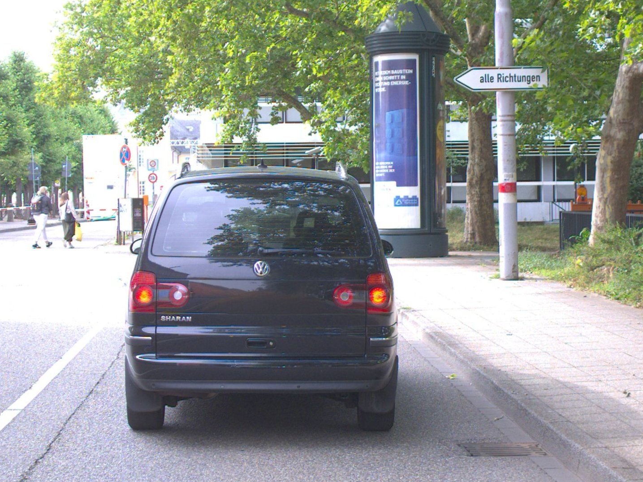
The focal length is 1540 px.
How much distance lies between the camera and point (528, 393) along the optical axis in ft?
36.6

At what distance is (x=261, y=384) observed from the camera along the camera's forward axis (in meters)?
8.96

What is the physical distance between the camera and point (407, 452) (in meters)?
9.43

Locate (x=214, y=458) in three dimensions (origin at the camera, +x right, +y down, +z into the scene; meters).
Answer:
(-0.65, 1.30, 9.23)

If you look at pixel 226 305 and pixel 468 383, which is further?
pixel 468 383

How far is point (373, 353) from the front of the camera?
9.01 meters

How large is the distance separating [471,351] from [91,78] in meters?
38.2

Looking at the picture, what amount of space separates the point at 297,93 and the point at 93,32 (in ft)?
28.6

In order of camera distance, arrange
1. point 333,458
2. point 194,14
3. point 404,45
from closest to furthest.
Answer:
point 333,458
point 404,45
point 194,14

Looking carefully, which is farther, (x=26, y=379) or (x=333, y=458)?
(x=26, y=379)

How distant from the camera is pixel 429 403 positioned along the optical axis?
1163 centimetres

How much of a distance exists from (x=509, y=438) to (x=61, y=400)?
11.7 ft

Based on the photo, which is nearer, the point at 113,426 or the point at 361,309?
the point at 361,309

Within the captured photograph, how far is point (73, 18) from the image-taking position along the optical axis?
5182cm

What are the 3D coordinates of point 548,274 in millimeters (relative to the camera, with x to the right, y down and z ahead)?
(3538, 514, 24019)

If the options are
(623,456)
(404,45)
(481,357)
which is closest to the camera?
(623,456)

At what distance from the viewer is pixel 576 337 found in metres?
14.8

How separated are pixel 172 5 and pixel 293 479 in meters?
29.0

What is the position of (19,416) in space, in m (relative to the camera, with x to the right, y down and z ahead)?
(-2.10, 1.22, 10.66)

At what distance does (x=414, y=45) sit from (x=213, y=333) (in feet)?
70.5

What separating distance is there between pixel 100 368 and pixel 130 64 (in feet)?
118

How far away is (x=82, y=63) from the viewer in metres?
50.6

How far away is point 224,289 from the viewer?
8.95 meters
